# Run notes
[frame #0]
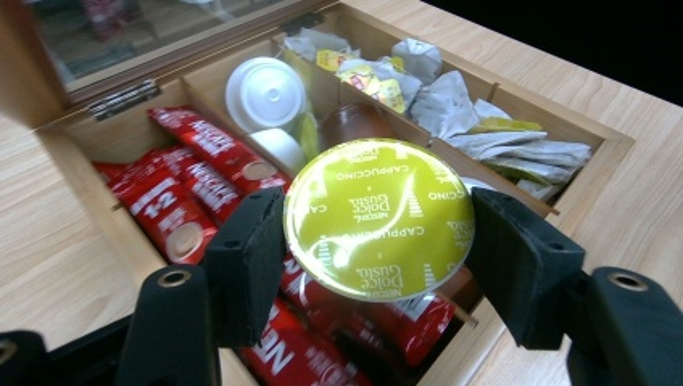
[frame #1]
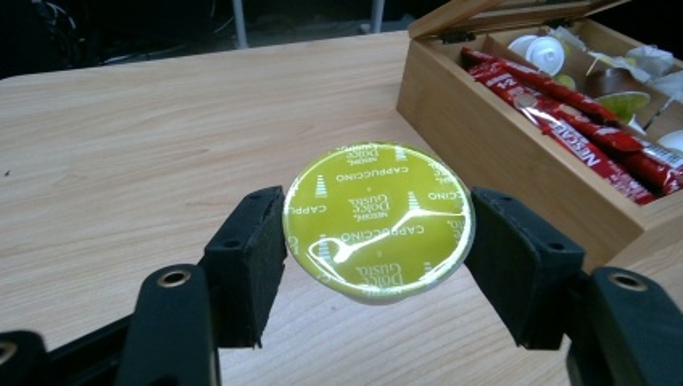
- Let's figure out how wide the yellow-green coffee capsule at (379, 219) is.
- Close to 4.6 centimeters.
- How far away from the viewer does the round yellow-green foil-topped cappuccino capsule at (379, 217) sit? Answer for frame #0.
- The depth is 8.7 centimeters.
